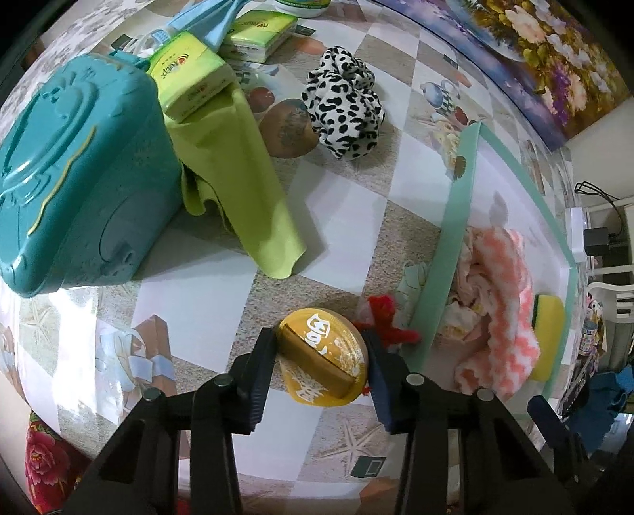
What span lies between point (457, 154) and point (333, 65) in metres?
0.13

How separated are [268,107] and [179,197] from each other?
0.280 feet

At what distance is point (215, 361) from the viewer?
12.0 cm

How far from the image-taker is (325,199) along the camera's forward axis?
0.14 m

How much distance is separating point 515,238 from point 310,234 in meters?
0.20

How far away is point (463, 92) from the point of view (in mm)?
190

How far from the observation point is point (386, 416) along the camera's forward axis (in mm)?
66

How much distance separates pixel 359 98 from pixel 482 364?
0.19m

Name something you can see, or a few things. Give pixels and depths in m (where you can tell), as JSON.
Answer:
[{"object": "red fuzzy toy", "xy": [382, 317], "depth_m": 0.128}, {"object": "teal plastic case", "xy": [75, 178]}, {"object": "leopard-print scrunchie", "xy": [344, 106], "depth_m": 0.099}, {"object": "lime-green cloth", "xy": [246, 190], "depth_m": 0.118}]

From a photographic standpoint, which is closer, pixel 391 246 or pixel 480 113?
pixel 391 246

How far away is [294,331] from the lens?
10.6 centimetres

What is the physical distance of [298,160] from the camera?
0.453ft

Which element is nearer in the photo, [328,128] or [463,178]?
[328,128]

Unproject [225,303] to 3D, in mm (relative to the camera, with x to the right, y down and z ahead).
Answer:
(-49, 17, 124)

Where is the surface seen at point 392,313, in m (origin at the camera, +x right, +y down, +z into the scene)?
(0.042, 0.023, 0.130)

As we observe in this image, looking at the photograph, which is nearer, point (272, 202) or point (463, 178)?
point (272, 202)

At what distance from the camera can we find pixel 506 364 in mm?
121

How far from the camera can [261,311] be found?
12.9cm
